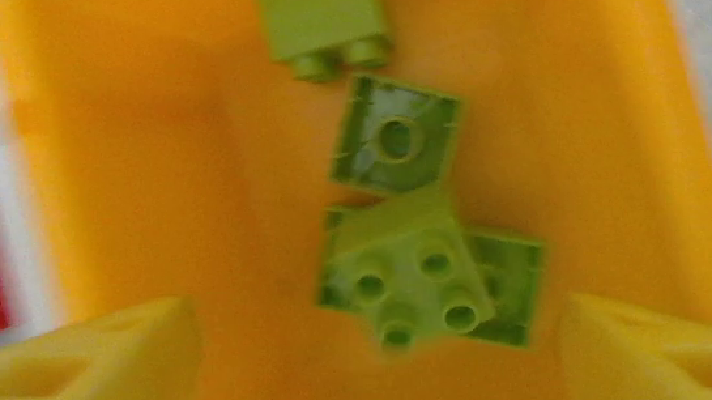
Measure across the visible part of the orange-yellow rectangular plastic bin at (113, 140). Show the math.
Physical span ≈ 11.8 cm
Edge pixels: (48, 236), (682, 65)
Span in the image = √((682 − 48)² + (236 − 65)²) = 657 px
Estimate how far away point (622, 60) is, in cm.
8.2
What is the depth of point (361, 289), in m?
0.13
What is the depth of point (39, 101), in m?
0.10
